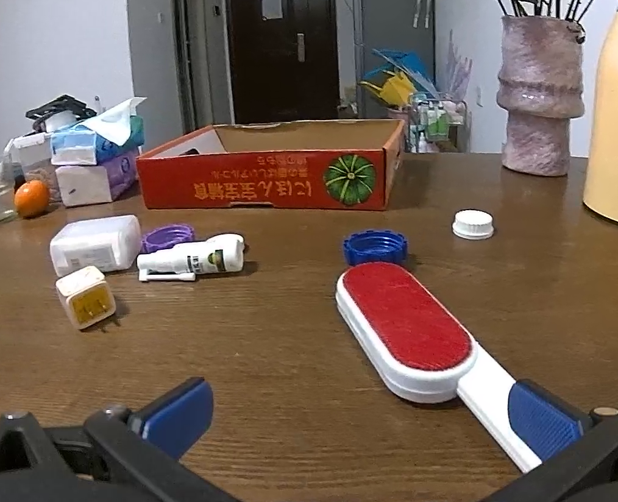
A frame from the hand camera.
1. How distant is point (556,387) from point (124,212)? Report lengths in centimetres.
About 55.5 cm
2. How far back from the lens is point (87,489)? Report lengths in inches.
About 2.2 in
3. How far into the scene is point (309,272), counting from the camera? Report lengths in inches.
About 15.0 in
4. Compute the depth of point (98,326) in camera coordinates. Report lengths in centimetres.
About 33.0 cm
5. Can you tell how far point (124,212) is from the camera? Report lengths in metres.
About 0.589 m
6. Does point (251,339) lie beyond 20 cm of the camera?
Yes
